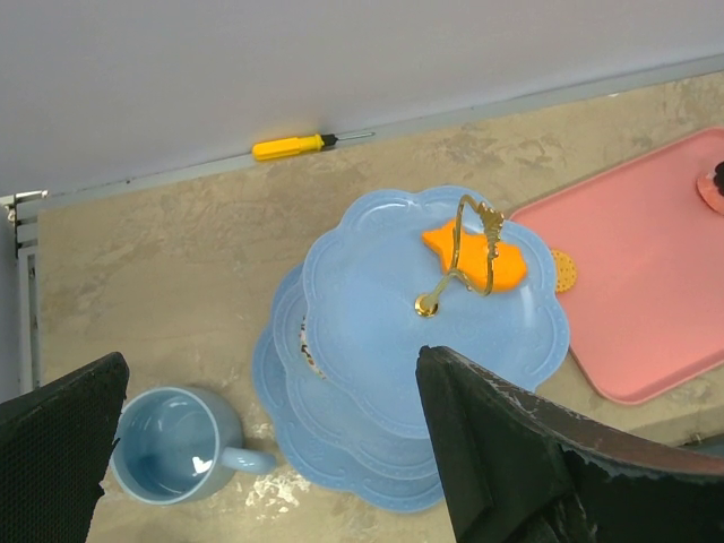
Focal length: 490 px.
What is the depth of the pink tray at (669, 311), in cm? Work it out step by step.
True size ≈ 22.9 cm
Edges: (625, 163), (717, 365)
Size in pixels = √((717 - 625)² + (365 - 163)²) = 222 px
Distance = focal length · true size / size in pixels = 490 · 22.9 / 222 = 50.5 cm
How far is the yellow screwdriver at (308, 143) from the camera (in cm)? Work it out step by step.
True size ≈ 14.9 cm
Edges: (252, 153), (374, 133)
Size in pixels = √((374 - 252)² + (153 - 133)²) = 124 px
Distance = focal length · true size / size in pixels = 490 · 14.9 / 124 = 58.9 cm
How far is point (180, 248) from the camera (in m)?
0.536
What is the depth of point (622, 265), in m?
0.506
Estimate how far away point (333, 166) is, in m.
0.564
